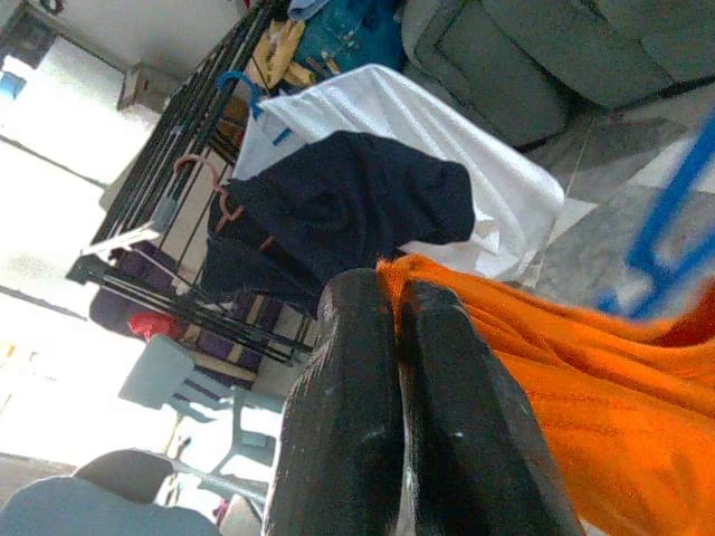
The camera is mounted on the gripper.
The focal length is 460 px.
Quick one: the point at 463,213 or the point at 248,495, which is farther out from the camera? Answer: point at 248,495
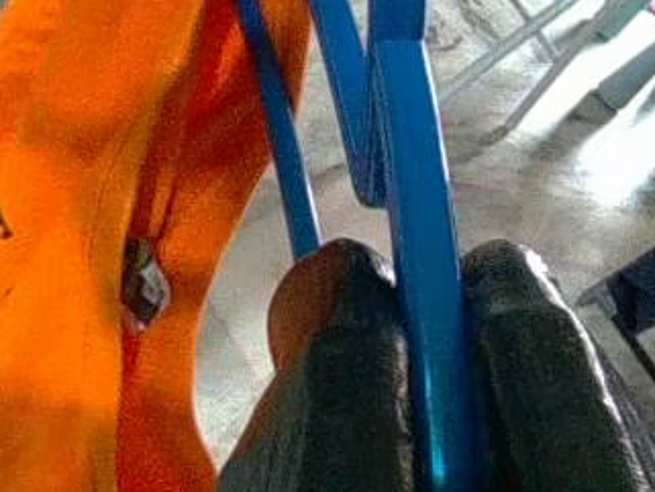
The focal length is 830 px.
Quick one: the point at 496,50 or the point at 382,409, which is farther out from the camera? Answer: point at 496,50
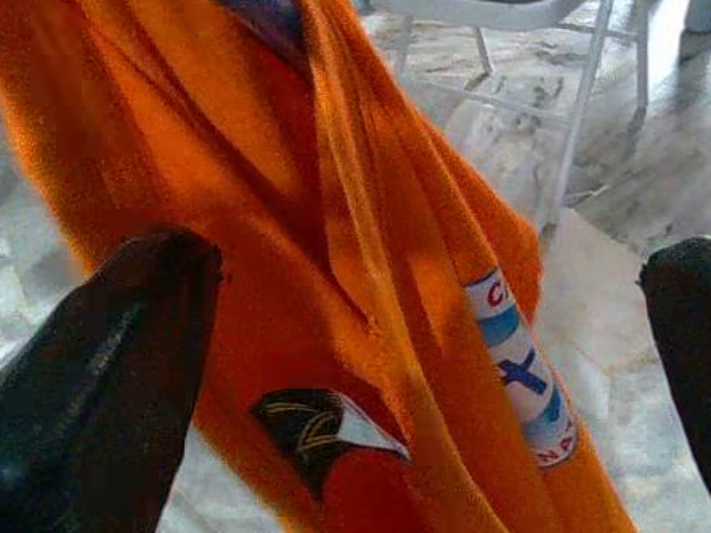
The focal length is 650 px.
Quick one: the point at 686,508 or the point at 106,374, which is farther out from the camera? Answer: point at 686,508
